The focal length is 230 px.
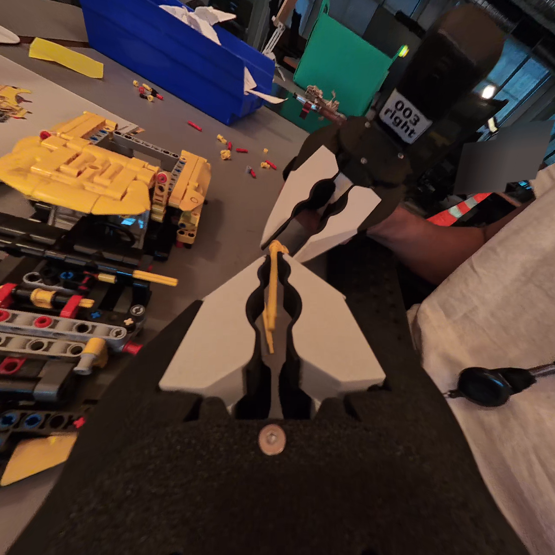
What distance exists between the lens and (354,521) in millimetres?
39

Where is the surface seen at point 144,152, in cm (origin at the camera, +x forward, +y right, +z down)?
(21.6, -12.3, -11.6)

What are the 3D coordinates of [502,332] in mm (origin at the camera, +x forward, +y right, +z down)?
(222, 215, 53)

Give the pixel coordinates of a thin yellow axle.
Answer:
[271,300]

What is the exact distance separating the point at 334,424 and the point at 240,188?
31.5 centimetres

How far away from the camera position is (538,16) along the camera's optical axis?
3697 millimetres

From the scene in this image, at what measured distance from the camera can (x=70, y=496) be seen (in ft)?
0.147

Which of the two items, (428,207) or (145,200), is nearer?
(145,200)

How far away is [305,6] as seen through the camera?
15.429 feet

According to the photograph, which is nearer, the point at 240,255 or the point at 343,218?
the point at 343,218

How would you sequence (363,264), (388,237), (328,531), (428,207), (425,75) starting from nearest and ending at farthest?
(328,531) → (425,75) → (363,264) → (388,237) → (428,207)

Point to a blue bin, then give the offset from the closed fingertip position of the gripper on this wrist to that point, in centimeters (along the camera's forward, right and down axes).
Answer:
(180, 60), offset (23.2, -16.1, -34.4)

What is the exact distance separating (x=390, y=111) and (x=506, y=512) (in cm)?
31.5

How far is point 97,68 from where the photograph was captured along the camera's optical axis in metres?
0.362

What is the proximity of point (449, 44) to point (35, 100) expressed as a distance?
38.5cm

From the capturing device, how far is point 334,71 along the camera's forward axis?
3.579 ft

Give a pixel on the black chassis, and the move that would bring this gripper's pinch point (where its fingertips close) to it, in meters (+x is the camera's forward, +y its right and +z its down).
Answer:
(60, 327), offset (-0.038, -0.107, 0.039)

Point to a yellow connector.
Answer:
(277, 247)

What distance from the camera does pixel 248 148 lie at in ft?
1.365

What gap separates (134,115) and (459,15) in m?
0.366

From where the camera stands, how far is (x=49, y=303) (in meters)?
0.122
